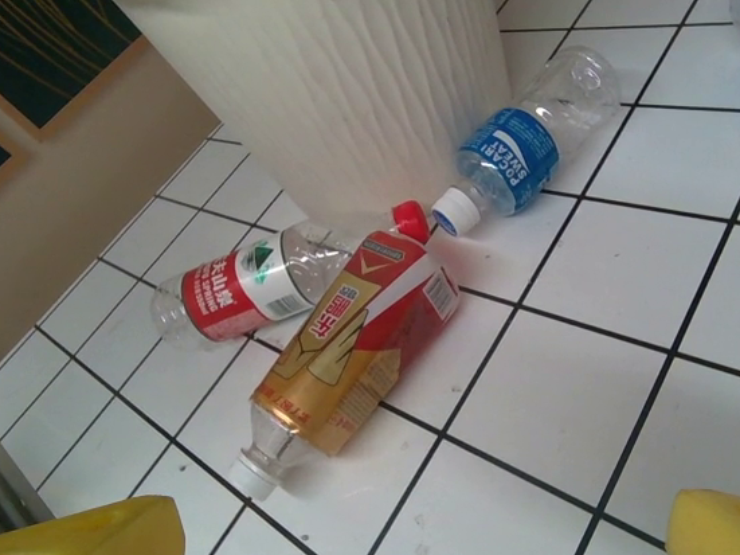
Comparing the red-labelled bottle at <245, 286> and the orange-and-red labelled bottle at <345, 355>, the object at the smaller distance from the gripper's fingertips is the orange-and-red labelled bottle.
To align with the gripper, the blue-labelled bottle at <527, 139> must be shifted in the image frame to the left.
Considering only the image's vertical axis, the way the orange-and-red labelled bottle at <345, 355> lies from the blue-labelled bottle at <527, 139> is down.
